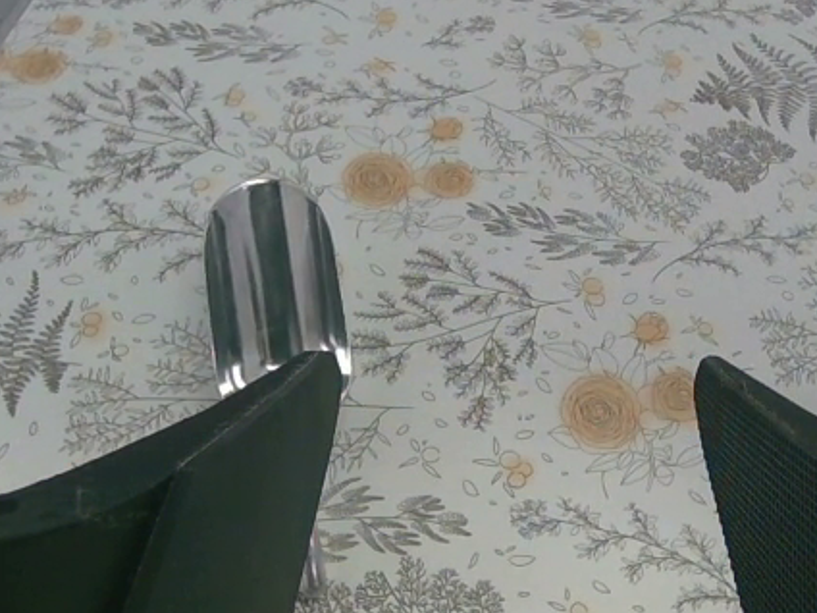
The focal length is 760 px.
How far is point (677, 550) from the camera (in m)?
0.337
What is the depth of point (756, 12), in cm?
54.9
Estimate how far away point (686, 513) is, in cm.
34.6
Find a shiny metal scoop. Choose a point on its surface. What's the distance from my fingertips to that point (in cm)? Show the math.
Where the fingertips would meet: pixel (511, 372), depth ≈ 14.9 cm
Shiny metal scoop: pixel (270, 263), depth ≈ 32.4 cm
Forward = object depth - fingertip depth = 32.4 - 14.9 = 17.5 cm
Right of the fingertips ≈ -10.5 cm
Down from the fingertips ≈ -2.6 cm
Distance = √(forward² + right² + down²) = √(17.5² + (-10.5)² + (-2.6)²) = 20.6 cm
